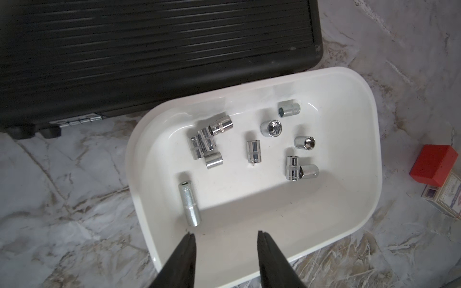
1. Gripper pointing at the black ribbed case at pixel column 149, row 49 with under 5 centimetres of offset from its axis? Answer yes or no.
No
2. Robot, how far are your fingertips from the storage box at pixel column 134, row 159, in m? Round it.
About 0.09 metres straight-line.
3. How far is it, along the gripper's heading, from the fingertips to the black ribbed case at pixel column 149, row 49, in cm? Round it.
8 centimetres.
